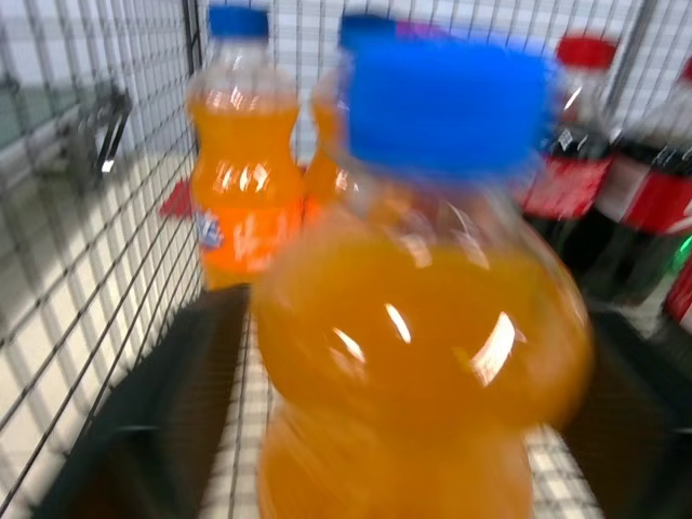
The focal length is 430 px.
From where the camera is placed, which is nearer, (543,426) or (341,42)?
(543,426)

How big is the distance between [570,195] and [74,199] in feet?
1.278

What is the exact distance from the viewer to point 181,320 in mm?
73

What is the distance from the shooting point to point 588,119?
230mm

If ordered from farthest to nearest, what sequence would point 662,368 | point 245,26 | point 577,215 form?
point 577,215
point 245,26
point 662,368

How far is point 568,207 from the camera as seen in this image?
9.41 inches

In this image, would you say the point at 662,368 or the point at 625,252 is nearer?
the point at 662,368

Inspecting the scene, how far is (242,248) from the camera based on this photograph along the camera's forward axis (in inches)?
9.15

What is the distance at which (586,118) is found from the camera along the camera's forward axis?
0.755 ft

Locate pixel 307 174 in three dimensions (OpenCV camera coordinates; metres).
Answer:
(-0.021, -0.047, 0.236)

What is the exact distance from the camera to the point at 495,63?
5.2 centimetres

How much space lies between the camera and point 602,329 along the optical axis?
7.4 cm

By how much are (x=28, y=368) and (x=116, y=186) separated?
0.243 meters

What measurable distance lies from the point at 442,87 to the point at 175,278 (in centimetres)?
26.3

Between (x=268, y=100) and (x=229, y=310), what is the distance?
158mm

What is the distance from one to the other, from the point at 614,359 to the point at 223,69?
204mm

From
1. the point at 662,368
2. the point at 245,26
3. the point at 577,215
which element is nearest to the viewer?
the point at 662,368

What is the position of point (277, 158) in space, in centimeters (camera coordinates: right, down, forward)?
(-3.6, -5.3, 22.2)

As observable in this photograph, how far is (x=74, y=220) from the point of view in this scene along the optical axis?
0.343m

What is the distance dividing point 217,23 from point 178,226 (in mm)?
191

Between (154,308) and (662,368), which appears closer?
(662,368)

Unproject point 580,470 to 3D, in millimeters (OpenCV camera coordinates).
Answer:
(43, 39, 78)

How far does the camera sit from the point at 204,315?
7.7 centimetres
